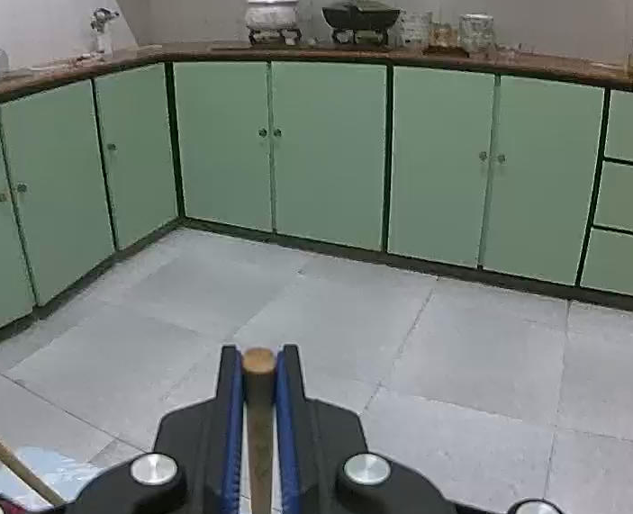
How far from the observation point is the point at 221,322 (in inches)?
68.32

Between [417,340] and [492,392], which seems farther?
[417,340]

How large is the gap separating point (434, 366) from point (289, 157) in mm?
982

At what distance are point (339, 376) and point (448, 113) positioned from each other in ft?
3.01

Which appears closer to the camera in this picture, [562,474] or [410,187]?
[562,474]

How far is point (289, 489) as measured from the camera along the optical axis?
3.22 inches

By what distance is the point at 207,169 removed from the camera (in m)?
2.26

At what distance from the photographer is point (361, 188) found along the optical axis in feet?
6.56

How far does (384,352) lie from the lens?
1598mm

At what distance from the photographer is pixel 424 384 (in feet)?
4.80

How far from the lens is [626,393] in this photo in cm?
136.5

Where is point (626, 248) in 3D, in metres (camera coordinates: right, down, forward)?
(1.054, -0.015, 1.662)

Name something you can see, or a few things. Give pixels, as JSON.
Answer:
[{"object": "plain wooden chopstick", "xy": [258, 451]}]

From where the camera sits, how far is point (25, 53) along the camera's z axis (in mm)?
1998

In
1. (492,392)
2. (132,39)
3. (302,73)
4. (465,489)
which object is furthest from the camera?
(132,39)

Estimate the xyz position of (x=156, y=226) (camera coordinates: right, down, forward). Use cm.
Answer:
(-67.1, -12.7, 225.2)

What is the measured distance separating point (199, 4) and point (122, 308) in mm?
1597

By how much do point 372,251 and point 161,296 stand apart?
0.80 m
